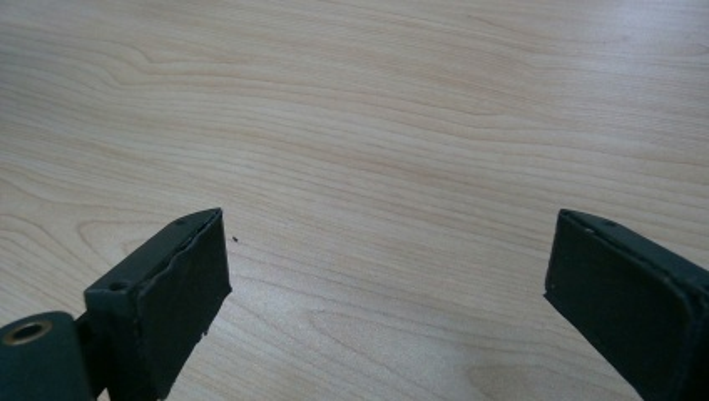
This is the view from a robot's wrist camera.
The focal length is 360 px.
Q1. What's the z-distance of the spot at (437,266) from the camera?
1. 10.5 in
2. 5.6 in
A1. 2.

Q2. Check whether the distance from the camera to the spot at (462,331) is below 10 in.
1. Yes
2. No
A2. 1.

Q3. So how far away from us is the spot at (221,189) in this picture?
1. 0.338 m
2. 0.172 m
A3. 2.

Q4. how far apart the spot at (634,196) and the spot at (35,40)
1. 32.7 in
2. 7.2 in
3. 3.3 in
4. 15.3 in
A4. 4.

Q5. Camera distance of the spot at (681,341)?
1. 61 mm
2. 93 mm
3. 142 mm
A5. 1.

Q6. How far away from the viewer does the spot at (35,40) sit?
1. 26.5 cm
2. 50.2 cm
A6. 1.

